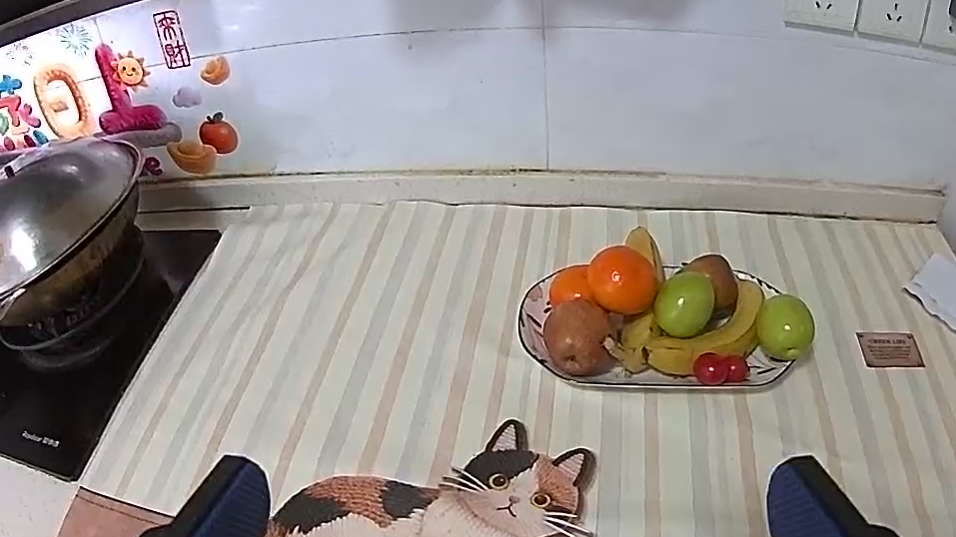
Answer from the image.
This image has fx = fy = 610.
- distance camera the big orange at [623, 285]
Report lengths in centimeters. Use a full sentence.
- The distance from the camera to the big orange at [623, 285] is 53.1 cm.
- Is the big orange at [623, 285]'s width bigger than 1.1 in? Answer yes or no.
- Yes.
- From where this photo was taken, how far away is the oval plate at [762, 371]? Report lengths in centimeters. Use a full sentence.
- Measured from the camera, the oval plate at [762, 371] is 54.0 cm away.
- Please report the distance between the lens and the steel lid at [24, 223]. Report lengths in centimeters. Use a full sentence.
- The distance from the camera to the steel lid at [24, 223] is 50.6 cm.
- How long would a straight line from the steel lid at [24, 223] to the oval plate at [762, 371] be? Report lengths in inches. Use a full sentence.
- In the real scene, the steel lid at [24, 223] and the oval plate at [762, 371] are separated by 30.7 in, point to point.
